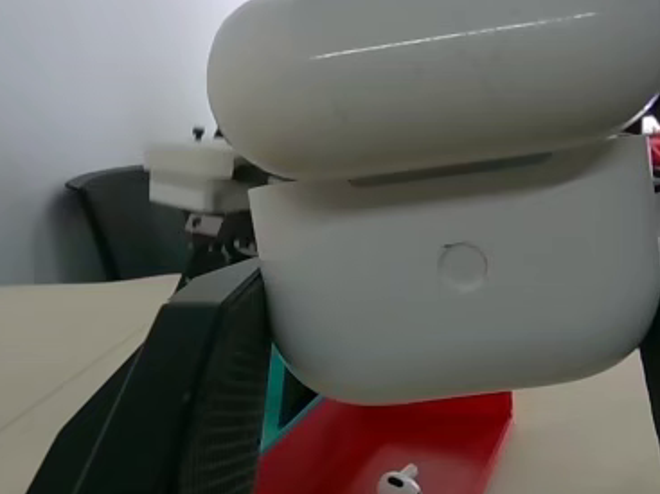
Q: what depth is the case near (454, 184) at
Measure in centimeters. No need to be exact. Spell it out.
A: eight centimetres
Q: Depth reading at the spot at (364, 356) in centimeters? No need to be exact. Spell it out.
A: nine centimetres
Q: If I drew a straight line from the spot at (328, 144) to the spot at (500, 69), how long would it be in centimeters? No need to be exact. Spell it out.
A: two centimetres
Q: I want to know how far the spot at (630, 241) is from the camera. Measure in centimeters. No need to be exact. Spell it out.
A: eight centimetres
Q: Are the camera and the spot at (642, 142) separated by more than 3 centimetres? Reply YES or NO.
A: YES
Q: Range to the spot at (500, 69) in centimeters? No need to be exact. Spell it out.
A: seven centimetres
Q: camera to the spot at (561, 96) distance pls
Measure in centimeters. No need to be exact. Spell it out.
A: seven centimetres
